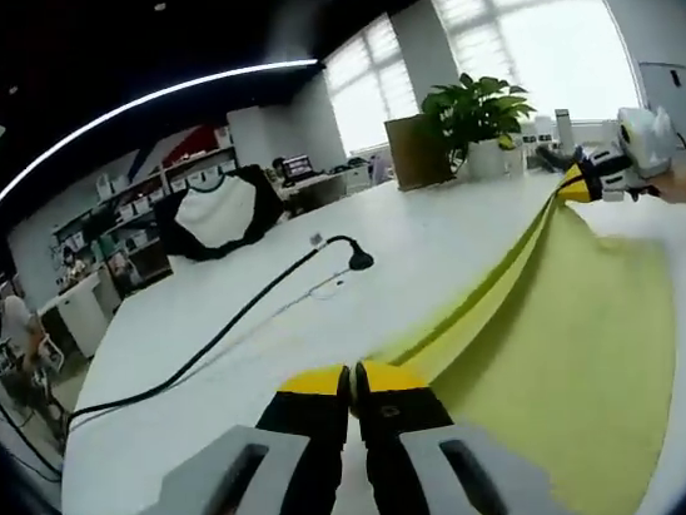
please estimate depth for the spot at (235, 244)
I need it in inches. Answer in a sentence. The camera is separated from the spot at (235, 244) by 30.3 inches.
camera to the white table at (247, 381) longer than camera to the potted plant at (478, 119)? No.
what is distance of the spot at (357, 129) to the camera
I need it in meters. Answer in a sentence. From where the picture was taken, the spot at (357, 129) is about 3.597 meters away.
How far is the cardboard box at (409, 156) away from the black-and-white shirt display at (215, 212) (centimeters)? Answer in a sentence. The distance of the cardboard box at (409, 156) from the black-and-white shirt display at (215, 212) is about 70.3 centimeters.
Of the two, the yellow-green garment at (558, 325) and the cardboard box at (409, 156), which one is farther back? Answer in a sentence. Seen from the camera, of the yellow-green garment at (558, 325) and the cardboard box at (409, 156) the further one is the cardboard box.
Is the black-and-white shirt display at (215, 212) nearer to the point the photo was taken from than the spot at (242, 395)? No.
